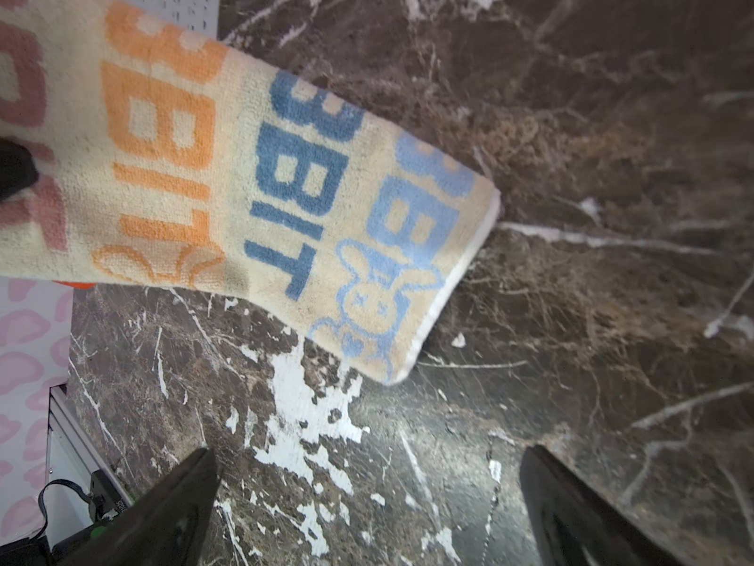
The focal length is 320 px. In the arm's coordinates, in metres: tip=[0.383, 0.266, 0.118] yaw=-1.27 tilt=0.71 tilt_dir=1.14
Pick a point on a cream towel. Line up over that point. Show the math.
Cream towel: pixel (220, 179)
Spot straight below the gripper: (462, 373)
Gap right in the picture ≈ -0.092 m
Gap up in the picture ≈ 0.098 m
Picture right, in the arm's axes = (cos(yaw), sin(yaw)) = (cos(-1.27), sin(-1.27)) = (0.296, -0.955)
Picture up, in the arm's axes = (-sin(yaw), cos(yaw)) = (0.955, 0.296)
Move = gap right × picture right + gap up × picture up = -0.092 × (0.296, -0.955) + 0.098 × (0.955, 0.296) = (0.066, 0.117) m
Goal = tip + move = (0.383, 0.266) + (0.066, 0.117) = (0.449, 0.383) m
Distance to move = √(0.066² + 0.117²) = 0.134 m
Lined up before the move (within 0.02 m)? 0.134 ≥ 0.02, so no
